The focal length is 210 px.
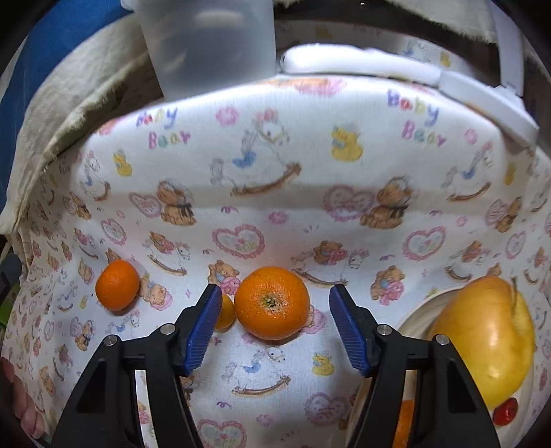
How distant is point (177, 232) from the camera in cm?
14.4

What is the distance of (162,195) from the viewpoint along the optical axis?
0.394 feet

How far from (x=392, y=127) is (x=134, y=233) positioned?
0.655ft

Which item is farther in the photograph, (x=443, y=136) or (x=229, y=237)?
(x=229, y=237)

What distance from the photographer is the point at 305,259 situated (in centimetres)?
14.5

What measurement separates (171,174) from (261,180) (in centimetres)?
5.3

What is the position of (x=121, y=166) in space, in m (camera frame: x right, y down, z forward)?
(-0.100, -0.043, 0.106)

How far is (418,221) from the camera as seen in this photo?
0.113 metres

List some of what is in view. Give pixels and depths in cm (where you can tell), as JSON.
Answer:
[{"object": "small mandarin", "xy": [117, 284], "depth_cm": 14.2}, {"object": "large orange", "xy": [272, 302], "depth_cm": 12.2}, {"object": "tiny orange fruit", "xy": [224, 312]}, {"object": "yellow apple", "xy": [482, 339]}, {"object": "red strawberry", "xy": [505, 409]}, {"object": "translucent plastic container", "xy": [209, 45]}]

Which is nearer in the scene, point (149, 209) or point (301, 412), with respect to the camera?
point (301, 412)

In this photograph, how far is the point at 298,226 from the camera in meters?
0.126

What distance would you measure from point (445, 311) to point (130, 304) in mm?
258

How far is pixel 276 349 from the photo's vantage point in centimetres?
13.5

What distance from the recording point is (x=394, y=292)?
0.481 ft

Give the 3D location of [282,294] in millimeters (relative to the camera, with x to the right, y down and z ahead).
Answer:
(4, 37, 124)

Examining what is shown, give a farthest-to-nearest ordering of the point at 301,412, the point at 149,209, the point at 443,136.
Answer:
the point at 149,209 → the point at 301,412 → the point at 443,136

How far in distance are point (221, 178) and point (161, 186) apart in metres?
0.042

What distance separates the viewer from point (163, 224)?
141 millimetres
